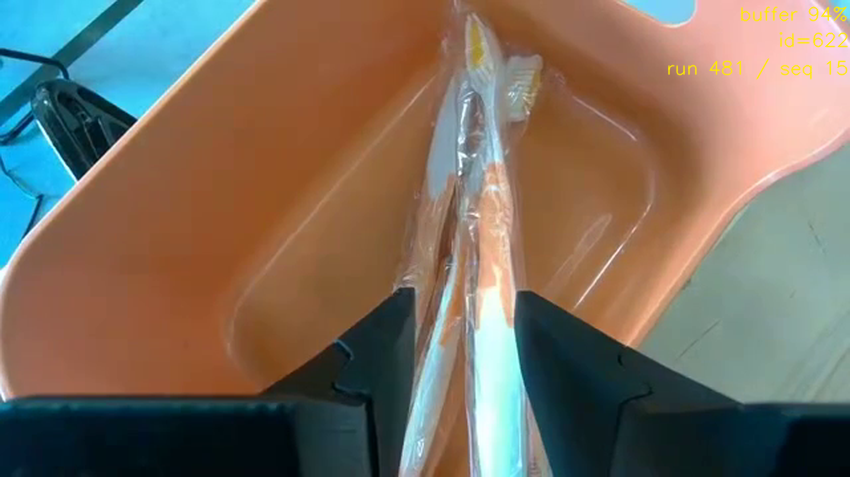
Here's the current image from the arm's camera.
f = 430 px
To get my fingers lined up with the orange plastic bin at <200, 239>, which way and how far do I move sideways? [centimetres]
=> left 8.7
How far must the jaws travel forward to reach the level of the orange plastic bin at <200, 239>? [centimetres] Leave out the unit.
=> 3.9
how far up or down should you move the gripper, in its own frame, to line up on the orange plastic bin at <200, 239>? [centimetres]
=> up 0.7
